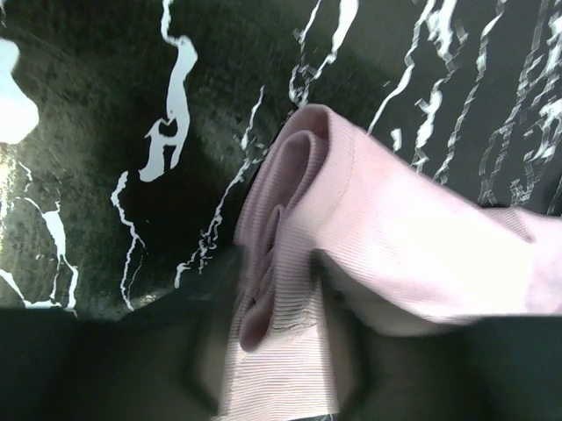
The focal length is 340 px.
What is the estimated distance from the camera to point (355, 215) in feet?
0.498

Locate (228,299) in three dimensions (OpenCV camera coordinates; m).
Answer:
(-0.017, 0.028, 0.111)

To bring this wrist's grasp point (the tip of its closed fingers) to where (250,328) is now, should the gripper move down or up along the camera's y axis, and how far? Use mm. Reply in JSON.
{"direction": "down", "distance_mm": 28}

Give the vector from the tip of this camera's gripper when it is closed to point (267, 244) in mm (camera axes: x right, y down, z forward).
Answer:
(-4, -7, -8)

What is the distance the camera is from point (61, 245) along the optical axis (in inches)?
4.72

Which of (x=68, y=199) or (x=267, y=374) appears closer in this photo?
(x=68, y=199)

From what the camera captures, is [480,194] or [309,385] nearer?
[309,385]

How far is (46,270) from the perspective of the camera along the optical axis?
12.0 cm

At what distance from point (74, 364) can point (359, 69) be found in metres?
0.153

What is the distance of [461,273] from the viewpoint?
20.6 cm

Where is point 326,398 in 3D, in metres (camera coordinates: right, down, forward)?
(0.026, 0.108, 0.198)

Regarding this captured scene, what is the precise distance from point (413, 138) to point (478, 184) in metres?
0.070

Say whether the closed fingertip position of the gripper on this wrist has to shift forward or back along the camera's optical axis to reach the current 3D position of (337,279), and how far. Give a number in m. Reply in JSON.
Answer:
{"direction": "back", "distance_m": 0.045}

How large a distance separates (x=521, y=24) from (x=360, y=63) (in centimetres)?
11.3

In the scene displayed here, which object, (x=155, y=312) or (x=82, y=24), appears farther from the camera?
(x=82, y=24)

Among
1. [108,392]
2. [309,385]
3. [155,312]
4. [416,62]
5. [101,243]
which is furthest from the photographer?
[309,385]

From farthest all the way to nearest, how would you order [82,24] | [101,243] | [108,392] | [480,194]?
1. [480,194]
2. [101,243]
3. [82,24]
4. [108,392]

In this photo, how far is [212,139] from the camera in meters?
0.133

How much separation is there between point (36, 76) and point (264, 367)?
149 millimetres

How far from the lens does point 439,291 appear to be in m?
0.199

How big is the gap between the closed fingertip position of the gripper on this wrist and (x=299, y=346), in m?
0.055

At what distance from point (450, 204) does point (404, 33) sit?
9.1cm

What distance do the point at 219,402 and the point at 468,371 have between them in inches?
3.31

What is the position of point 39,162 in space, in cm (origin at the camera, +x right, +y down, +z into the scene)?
(-7.9, -1.7, 11.0)

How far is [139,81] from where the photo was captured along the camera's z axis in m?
0.116

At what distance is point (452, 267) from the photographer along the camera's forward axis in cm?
20.0

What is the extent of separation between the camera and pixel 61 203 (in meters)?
0.116
